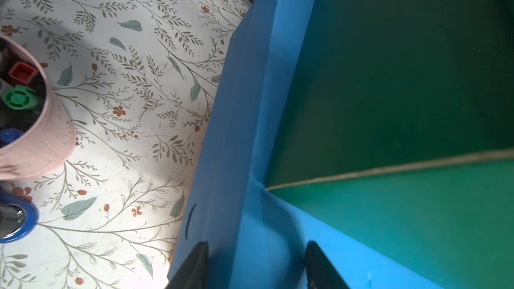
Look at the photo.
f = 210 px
The approach-axis offset between the TCP and the pink pen cup is 8.5 cm.
Lining my fingers up with the pink pen cup takes a sideways move of 18.5 cm to the left.
